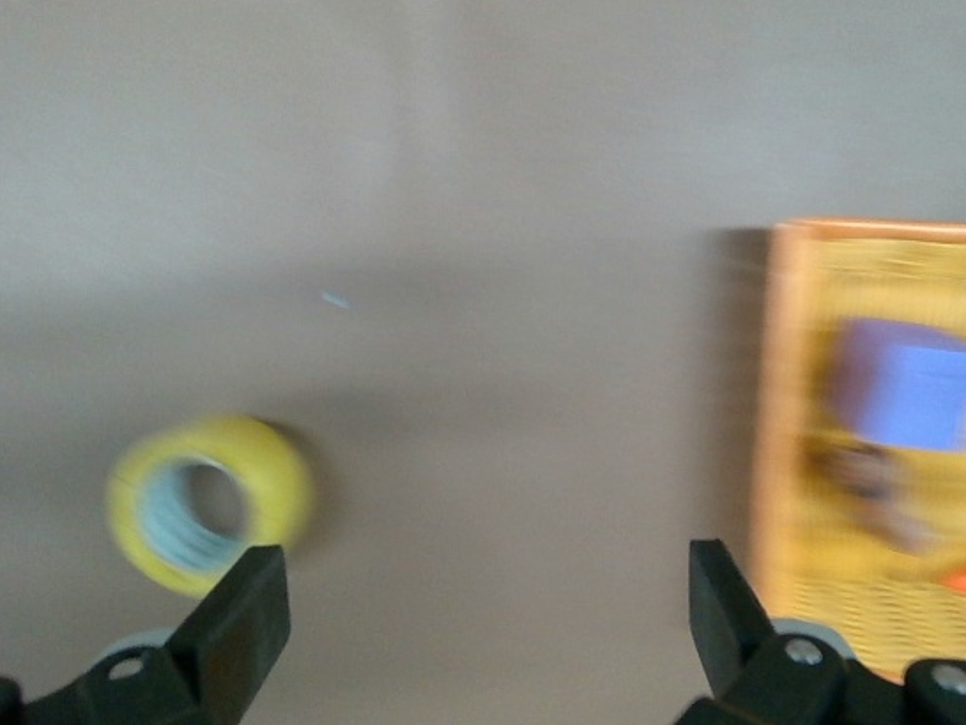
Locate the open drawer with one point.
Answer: I don't see the open drawer anywhere in the frame.
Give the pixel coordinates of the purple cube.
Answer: [919, 384]
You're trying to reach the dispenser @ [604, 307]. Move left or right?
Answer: This photo doesn't show any dispenser.
